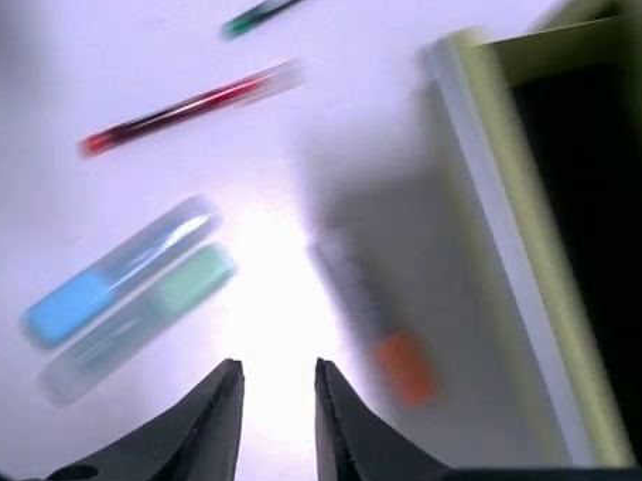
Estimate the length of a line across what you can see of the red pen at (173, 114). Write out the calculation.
Real span ≈ 14.4 cm
Edges: (81, 146), (298, 72)
Span in pixels = √((298 - 81)² + (146 - 72)²) = 229 px
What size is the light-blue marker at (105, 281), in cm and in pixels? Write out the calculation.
Real span ≈ 12.4 cm
Edges: (32, 335), (211, 206)
Span in pixels = √((211 - 32)² + (335 - 206)²) = 221 px
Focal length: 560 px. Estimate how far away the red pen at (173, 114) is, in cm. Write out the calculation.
Distance = focal length · real span / span in pixels = 560 · 14.4 / 229 = 35.2 cm
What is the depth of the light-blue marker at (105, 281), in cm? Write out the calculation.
Distance = focal length · real span / span in pixels = 560 · 12.4 / 221 = 31.4 cm
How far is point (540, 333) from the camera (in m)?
0.225
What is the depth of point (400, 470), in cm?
7.8
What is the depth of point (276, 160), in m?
0.349
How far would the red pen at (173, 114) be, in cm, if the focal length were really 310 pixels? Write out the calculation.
Distance = focal length · real span / span in pixels = 310 · 14.4 / 229 = 19.5 cm
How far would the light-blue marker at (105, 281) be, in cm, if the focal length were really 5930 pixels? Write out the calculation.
Distance = focal length · real span / span in pixels = 5930 · 12.4 / 221 = 332.7 cm
